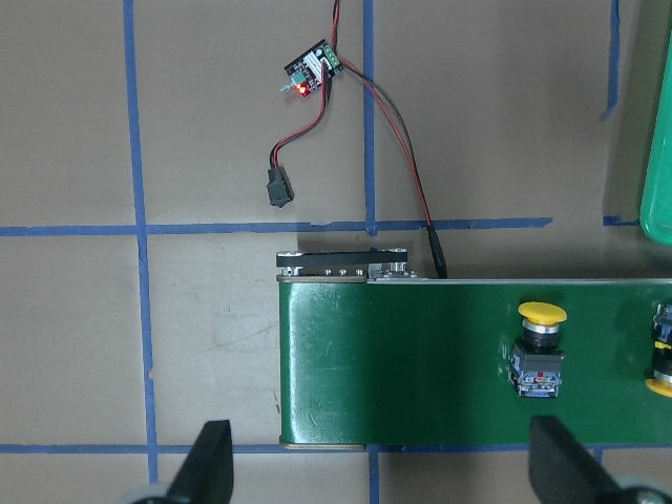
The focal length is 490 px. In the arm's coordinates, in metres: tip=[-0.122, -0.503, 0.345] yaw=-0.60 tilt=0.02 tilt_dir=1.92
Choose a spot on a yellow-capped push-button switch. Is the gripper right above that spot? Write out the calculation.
Yellow-capped push-button switch: pixel (542, 314)
Where the gripper would land: (358, 289)
Error right in the image ≈ 0.159 m
Error up in the image ≈ -0.020 m
Image right, in the arm's axes = (cos(yaw), sin(yaw)) = (cos(-0.60), sin(-0.60)) = (0.825, -0.565)
Image up, in the arm's axes = (-sin(yaw), cos(yaw)) = (0.565, 0.825)
Move = error right · image right + error up · image up = 0.159 · (0.825, -0.565) + (-0.020) · (0.565, 0.825) = (0.120, -0.106) m
New position = tip + move = (-0.122, -0.503) + (0.120, -0.106) = (-0.002, -0.609) m
Length of the move = √(0.120² + (-0.106)²) = 0.160 m
Lined up (within 0.02 m)? 0.160 ≥ 0.02, so no
